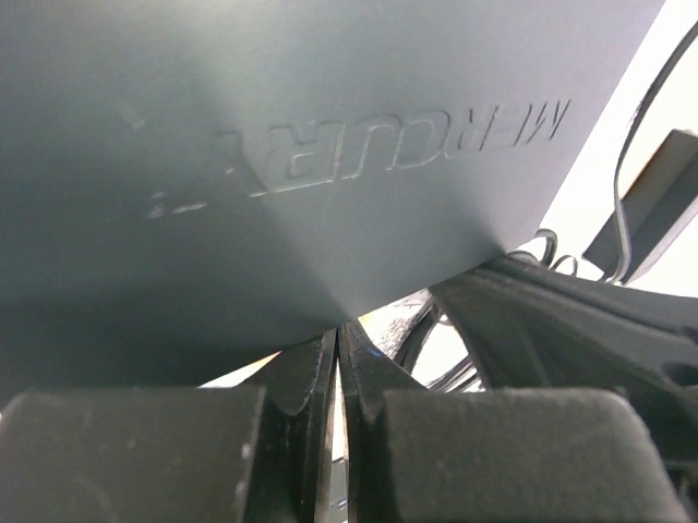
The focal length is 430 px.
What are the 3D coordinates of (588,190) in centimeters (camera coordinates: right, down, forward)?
(14.3, -4.4, 24.5)

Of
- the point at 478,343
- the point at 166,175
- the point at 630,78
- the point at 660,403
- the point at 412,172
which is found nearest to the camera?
the point at 166,175

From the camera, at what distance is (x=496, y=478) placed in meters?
0.029

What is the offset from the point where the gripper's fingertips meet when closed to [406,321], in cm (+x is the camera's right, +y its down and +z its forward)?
(3.2, 0.8, 4.8)

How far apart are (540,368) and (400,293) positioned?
5.9 centimetres

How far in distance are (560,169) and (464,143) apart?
5.4 centimetres

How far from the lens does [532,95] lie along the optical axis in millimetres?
97

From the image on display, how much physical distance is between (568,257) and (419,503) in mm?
316

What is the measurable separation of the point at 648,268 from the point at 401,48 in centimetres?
33.9

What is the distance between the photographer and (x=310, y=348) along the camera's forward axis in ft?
0.336

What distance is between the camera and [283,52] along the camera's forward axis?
0.058 m

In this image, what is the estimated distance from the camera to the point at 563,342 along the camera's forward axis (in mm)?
133

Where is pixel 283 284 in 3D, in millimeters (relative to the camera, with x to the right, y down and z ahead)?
(-12, 4, 90)

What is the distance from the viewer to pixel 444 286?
15.6cm

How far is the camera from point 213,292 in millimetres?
80

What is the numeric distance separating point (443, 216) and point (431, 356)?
15.6cm

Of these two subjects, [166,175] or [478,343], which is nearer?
[166,175]

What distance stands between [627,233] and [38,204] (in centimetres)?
33.4

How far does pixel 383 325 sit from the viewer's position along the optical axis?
186 mm

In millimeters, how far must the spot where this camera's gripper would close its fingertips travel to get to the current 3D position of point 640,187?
258

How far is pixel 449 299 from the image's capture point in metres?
0.157

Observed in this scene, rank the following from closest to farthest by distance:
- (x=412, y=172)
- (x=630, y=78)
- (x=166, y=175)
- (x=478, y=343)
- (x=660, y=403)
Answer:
1. (x=166, y=175)
2. (x=412, y=172)
3. (x=660, y=403)
4. (x=478, y=343)
5. (x=630, y=78)

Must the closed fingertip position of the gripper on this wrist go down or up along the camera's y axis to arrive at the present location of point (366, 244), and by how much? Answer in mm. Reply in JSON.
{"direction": "up", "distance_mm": 23}

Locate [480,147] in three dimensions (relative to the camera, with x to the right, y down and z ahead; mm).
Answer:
(32, -27, 99)

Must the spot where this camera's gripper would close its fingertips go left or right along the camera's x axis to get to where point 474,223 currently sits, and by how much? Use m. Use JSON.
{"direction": "right", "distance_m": 0.040}

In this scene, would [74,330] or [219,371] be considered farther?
[219,371]
